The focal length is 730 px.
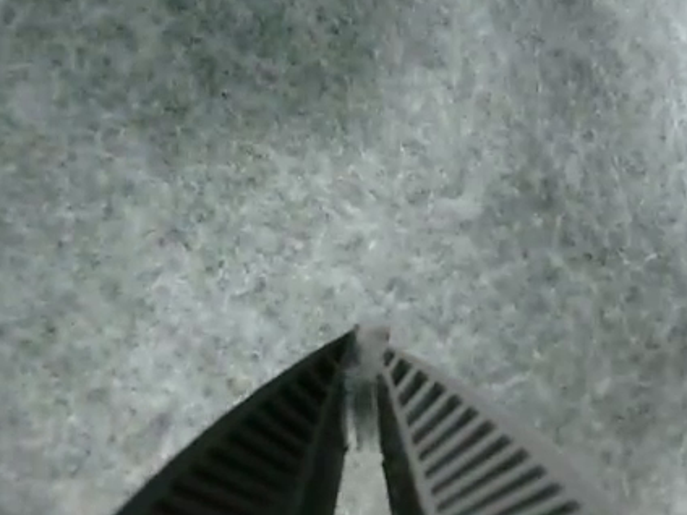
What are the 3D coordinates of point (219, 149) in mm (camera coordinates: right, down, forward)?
(-28, -25, 171)

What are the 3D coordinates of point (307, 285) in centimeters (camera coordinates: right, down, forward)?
(-0.9, 0.7, 17.6)

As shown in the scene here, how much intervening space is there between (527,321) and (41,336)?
0.378 feet

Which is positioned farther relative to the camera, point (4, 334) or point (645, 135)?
point (645, 135)

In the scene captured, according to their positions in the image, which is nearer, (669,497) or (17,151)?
(17,151)

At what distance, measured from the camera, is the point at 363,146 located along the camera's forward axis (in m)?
0.178

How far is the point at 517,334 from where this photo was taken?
188mm

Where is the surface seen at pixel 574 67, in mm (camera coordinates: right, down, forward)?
(61, -51, 189)

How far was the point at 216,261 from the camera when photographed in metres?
0.171

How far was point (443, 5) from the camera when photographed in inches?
7.12

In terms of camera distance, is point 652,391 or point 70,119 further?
point 652,391

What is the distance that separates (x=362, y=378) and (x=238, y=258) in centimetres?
6.2

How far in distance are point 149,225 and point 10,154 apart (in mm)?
31

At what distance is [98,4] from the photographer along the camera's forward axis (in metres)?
0.164

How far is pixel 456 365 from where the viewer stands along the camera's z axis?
185mm

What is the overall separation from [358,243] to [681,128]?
98 millimetres

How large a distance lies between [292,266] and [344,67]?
5.0 centimetres

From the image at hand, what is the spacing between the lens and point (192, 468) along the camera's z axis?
0.312 ft

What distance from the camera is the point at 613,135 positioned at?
0.192 meters

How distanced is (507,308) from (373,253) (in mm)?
39

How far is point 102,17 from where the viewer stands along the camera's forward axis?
0.165m
